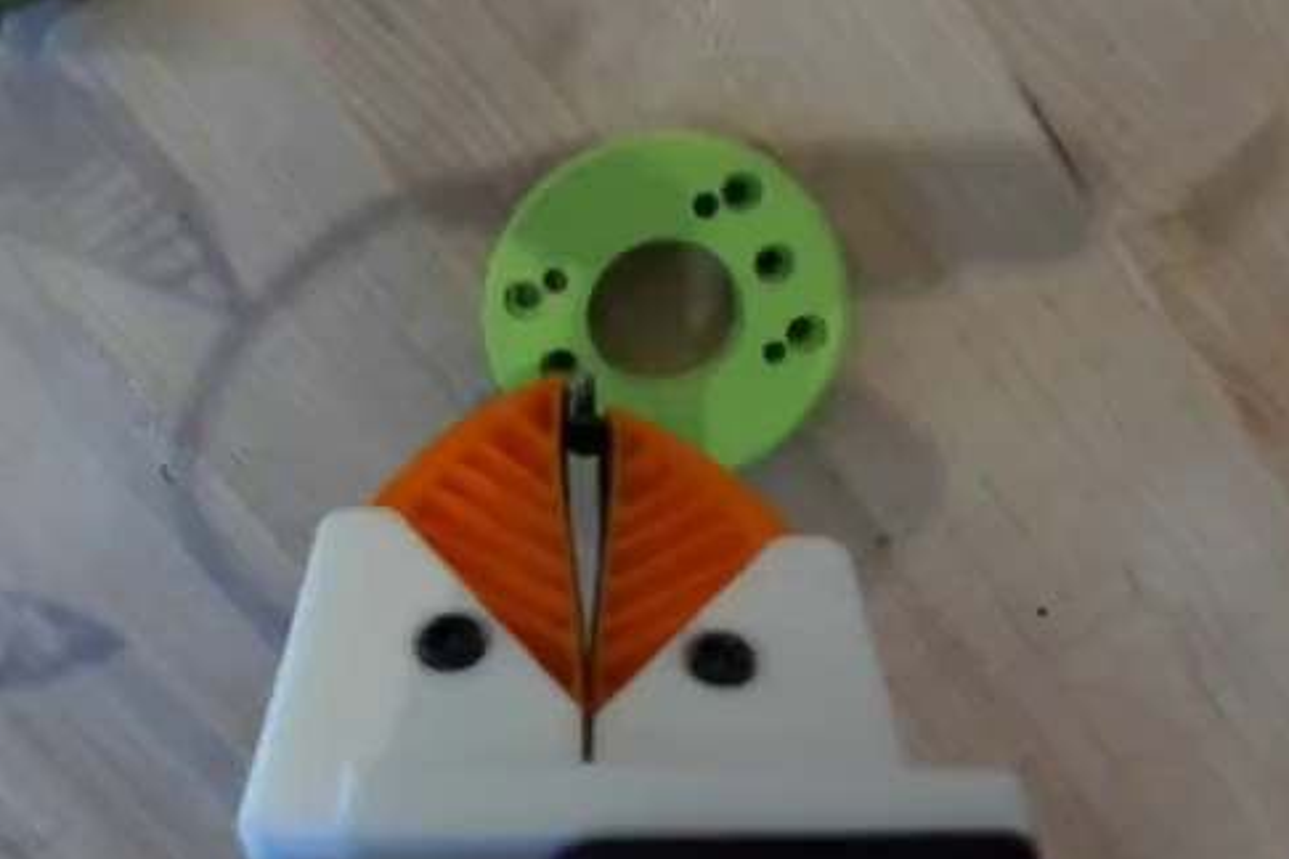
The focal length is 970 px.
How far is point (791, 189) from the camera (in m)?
0.228
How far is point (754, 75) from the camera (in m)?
0.240
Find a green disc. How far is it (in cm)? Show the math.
Location: (664, 189)
Opposite edges: (508, 226), (844, 342)
Apparent size = sqrt((844 - 508)**2 + (342 - 226)**2) = 355 px
Actual size ~ 8.6 cm
Distance = focal length * actual size / apparent size = 970 * 8.6 / 355 = 23.5 cm
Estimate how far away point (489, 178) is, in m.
0.248
